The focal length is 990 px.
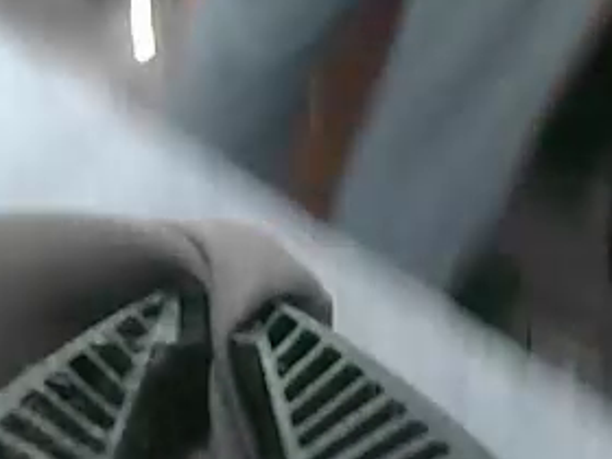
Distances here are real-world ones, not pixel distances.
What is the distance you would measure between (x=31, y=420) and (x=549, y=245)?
4.960 feet

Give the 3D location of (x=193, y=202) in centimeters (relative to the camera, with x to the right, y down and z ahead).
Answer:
(-6.2, -1.5, 54.3)

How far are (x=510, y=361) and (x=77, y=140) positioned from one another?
0.262m

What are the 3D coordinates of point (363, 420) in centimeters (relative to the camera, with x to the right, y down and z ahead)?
(0.6, 1.9, 10.3)

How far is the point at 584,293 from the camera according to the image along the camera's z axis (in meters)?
1.510

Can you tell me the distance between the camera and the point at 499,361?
53.0 centimetres

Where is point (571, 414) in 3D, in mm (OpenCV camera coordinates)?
(135, 93, 521)

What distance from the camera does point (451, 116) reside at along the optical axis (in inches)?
30.11

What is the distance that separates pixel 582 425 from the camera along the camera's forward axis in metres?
0.519

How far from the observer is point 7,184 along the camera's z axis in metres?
0.515

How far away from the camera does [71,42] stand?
166.9 centimetres

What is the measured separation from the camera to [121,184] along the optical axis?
536 millimetres

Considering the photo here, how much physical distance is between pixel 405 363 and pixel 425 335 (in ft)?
0.079

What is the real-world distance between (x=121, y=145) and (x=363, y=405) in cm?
46.9

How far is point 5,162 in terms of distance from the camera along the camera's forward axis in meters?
0.525

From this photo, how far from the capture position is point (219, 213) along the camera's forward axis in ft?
1.782
